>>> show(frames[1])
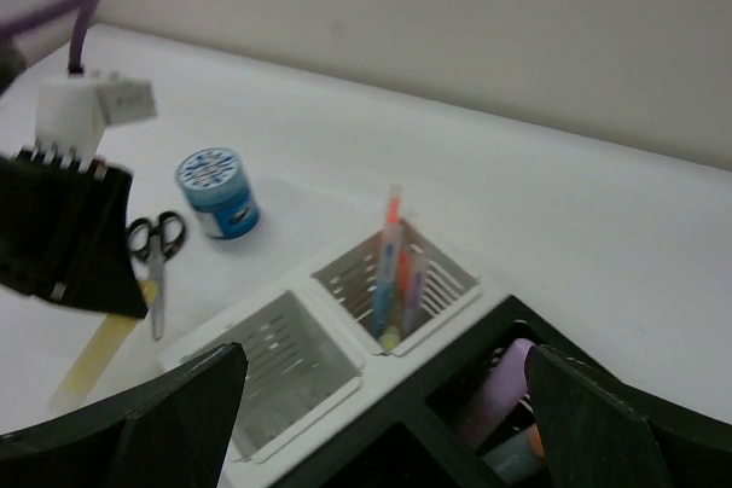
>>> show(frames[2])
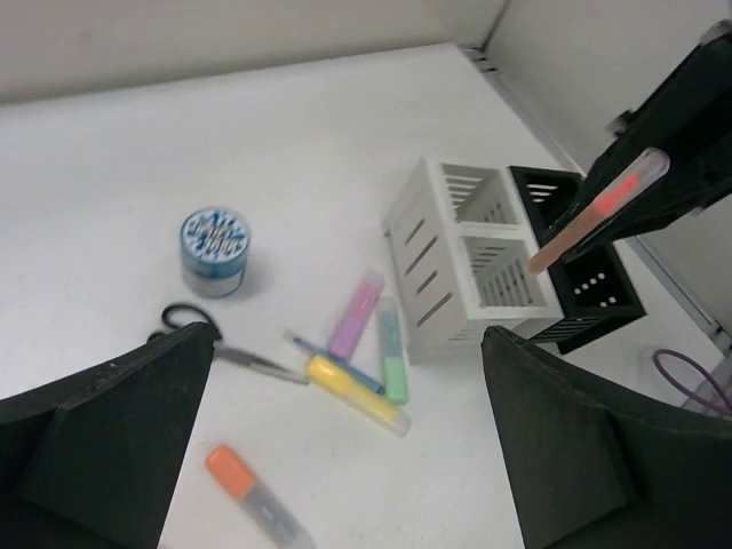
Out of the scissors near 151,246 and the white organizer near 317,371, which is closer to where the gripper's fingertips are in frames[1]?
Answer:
white organizer
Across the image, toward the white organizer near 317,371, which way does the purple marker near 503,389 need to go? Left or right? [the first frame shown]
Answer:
left
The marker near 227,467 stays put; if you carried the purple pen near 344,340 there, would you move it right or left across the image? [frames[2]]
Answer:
left
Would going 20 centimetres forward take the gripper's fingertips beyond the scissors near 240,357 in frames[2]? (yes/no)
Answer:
yes
